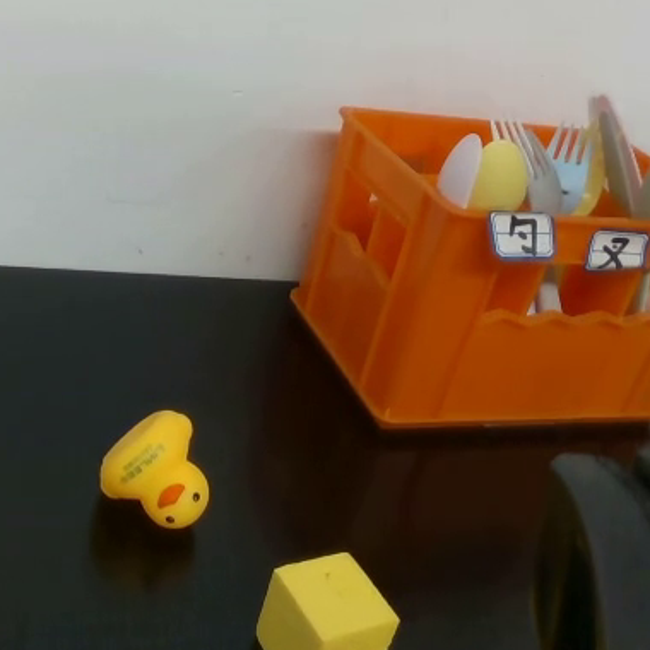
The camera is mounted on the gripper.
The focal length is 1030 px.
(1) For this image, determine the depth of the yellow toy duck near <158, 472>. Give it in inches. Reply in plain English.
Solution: From the viewpoint of this photo, the yellow toy duck near <158, 472> is 17.7 inches away.
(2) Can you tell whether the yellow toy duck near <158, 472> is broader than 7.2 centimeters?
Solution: no
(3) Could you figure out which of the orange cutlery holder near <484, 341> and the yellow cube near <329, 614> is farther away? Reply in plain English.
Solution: Of the orange cutlery holder near <484, 341> and the yellow cube near <329, 614>, the more distant from the viewpoint is the orange cutlery holder.
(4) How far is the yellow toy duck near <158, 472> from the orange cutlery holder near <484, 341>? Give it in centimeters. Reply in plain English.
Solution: From the yellow toy duck near <158, 472> to the orange cutlery holder near <484, 341> it is 20.3 centimeters.
